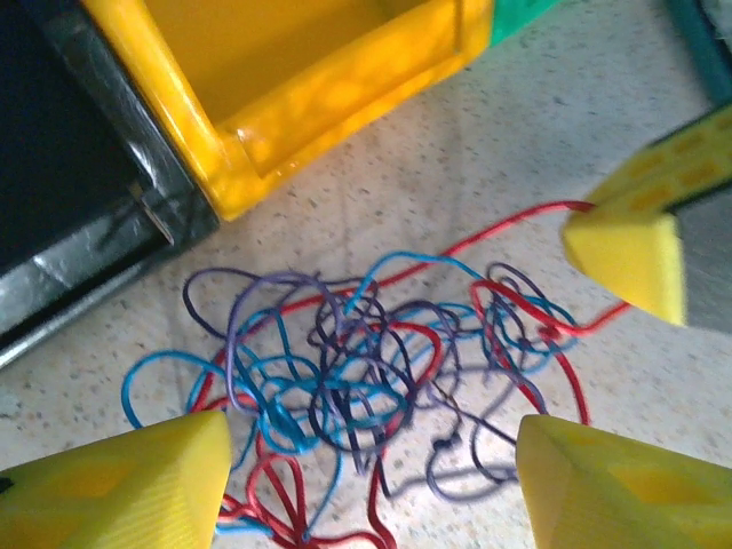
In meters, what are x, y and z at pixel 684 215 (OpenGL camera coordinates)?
(0.076, 0.014, -0.105)

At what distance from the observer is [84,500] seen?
0.204 ft

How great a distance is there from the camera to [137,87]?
102 mm

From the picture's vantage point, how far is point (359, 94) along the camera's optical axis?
0.147m

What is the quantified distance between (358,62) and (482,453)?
6.27 inches

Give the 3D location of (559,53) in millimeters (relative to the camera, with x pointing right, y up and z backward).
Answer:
(95, 108, -216)

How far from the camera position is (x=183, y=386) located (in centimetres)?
15.8

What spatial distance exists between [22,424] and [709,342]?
30.2 cm

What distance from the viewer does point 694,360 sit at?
0.732 feet

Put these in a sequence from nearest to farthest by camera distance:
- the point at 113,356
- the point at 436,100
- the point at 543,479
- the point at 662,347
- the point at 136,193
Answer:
the point at 543,479 < the point at 136,193 < the point at 113,356 < the point at 436,100 < the point at 662,347

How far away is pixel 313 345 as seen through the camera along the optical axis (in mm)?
171

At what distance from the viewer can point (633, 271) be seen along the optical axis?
0.409 ft

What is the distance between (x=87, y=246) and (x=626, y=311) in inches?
8.83

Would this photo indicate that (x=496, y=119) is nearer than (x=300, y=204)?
No

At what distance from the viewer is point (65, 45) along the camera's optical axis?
0.299ft

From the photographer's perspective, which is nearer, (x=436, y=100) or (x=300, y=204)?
(x=300, y=204)

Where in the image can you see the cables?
[343,366]

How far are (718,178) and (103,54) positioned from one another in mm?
142
